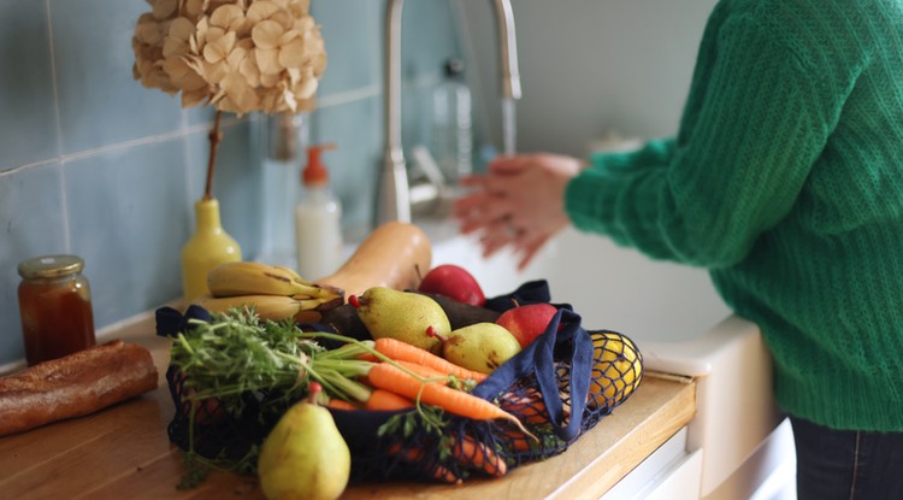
How much farther off is the white soap dispenser near [318, 221] than the blue mesh bag near [438, 436] in metres? Reply in plain English.
Close to 0.63 m.
i need the depth for the banana near [267, 305]
Give it in metres. Reply in plain English.
The depth is 1.70 m.
Range to pixel [99, 378] in metres? Reply in plain English.
I'd say 1.68 m.
Along the viewing direction, how far away is the carrot near [437, 395] in metres? Reply in plain English.
1.51 m or so.
Is the bunch of carrots more than 1 m from where the picture was taken? (yes/no)
yes
Distance of pixel [472, 364] from the lens in metres? Reply in plain English.
About 1.62 m.
Can you tell how far pixel [795, 147] is from the camera in metres? Reply in plain English.
1.72 m.
How far off is pixel [25, 409] from whoever took this picture in metres? Reply in plain English.
1.63 m.
